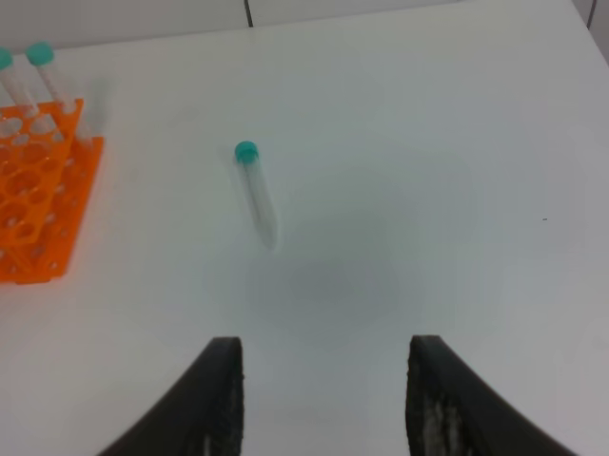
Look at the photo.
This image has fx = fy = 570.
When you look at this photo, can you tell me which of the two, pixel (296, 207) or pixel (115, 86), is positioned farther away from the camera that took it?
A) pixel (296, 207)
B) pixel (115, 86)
B) pixel (115, 86)
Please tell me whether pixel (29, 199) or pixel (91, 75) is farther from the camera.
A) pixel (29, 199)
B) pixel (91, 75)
B) pixel (91, 75)
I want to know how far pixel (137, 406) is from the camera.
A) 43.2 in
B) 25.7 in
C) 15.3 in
C) 15.3 in
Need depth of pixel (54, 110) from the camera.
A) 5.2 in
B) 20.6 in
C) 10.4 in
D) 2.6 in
B) 20.6 in
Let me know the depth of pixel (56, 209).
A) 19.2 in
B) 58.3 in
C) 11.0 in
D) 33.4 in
A) 19.2 in
